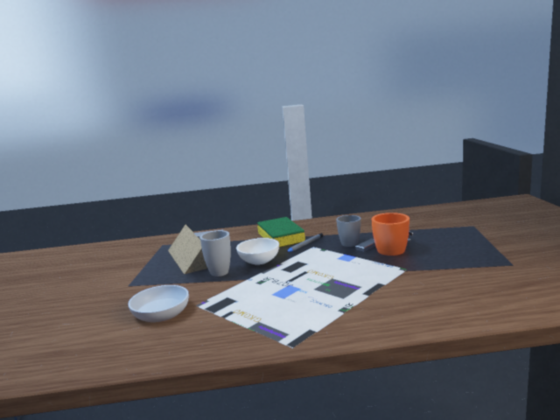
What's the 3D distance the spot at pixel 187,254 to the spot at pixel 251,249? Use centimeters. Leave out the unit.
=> 12.5
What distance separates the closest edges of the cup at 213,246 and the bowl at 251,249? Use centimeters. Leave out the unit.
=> 1.9
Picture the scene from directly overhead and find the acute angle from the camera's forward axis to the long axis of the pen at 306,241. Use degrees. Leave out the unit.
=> 44
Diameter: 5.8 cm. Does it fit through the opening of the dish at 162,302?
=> Yep
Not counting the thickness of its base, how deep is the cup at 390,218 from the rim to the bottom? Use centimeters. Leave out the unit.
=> 6.2
